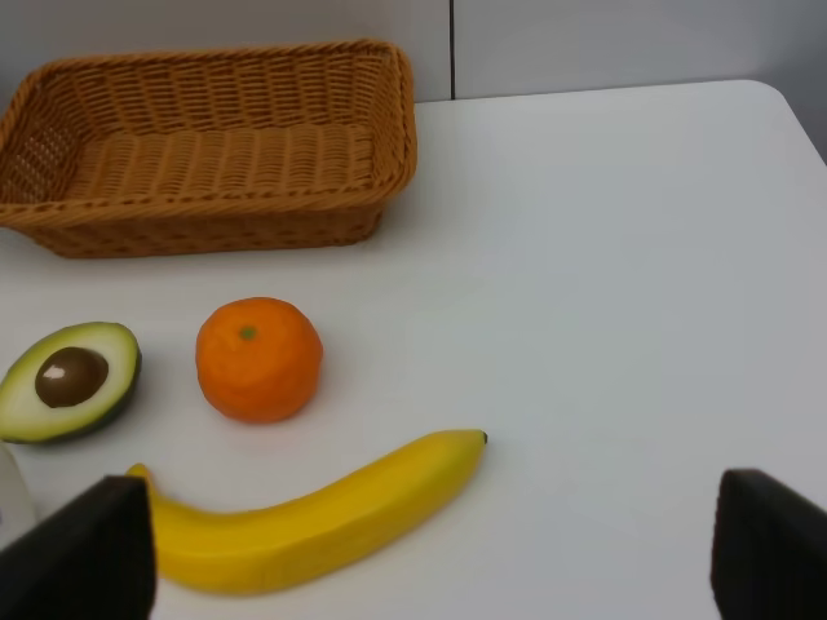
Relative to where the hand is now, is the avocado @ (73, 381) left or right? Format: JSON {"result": "left"}
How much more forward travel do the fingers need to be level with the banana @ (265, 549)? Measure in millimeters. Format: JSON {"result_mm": 202}
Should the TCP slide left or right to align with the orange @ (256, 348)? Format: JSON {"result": "left"}
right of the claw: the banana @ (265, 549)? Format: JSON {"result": false}
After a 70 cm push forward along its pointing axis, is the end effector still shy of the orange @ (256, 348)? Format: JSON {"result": false}
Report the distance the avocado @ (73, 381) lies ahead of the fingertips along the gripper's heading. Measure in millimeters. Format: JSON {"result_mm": 285}
